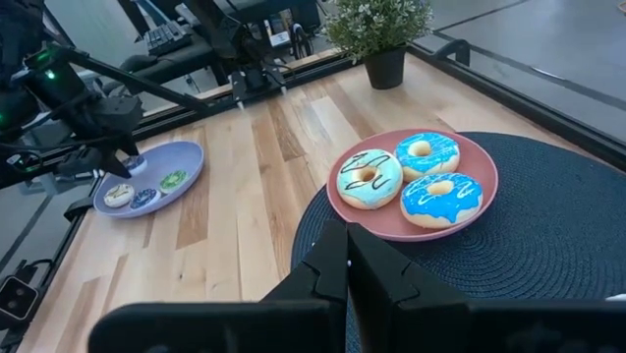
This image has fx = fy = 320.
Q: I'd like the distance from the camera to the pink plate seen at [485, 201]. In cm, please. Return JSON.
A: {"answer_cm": 31.6}
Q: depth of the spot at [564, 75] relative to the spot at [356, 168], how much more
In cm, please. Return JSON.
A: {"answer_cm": 159.8}
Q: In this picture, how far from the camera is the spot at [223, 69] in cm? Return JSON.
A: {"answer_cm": 112.0}
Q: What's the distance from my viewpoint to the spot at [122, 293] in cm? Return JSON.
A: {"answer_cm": 38.8}
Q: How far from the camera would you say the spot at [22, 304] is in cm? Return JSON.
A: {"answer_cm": 38.9}
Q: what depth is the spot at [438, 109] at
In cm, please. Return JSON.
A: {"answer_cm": 53.2}
